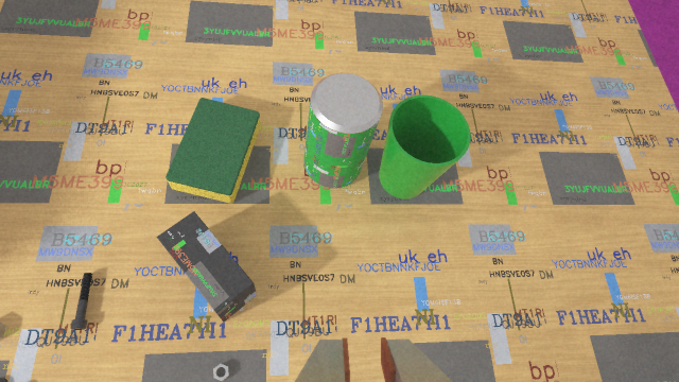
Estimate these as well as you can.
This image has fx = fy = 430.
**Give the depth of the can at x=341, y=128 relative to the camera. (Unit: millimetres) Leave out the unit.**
373

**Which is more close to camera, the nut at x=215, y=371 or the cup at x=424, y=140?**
nut

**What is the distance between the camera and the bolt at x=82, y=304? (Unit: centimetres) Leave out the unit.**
39.0

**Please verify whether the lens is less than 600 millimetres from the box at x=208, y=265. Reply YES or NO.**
YES.

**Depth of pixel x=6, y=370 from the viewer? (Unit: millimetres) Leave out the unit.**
370

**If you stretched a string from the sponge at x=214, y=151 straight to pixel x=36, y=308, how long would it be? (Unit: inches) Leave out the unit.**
8.5

